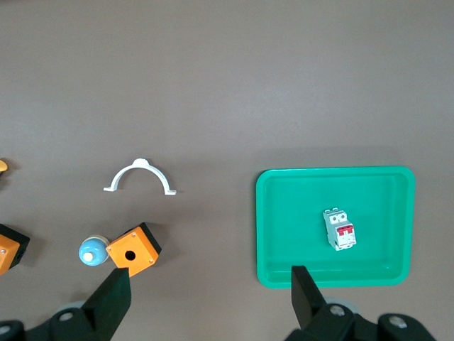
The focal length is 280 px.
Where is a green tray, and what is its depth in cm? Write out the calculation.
Position in the image: (376, 195)
Endpoints: (257, 229), (411, 225)
Size in the image = sqrt((411 - 257)^2 + (229 - 225)^2) = 154 px
Real size ≈ 32.9 cm
Depth = focal length * real size / size in the image = 280 * 32.9 / 154 = 59.8 cm
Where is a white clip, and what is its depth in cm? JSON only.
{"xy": [139, 163], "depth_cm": 57.3}
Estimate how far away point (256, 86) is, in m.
0.565
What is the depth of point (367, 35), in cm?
55.0
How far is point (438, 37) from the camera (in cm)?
54.9
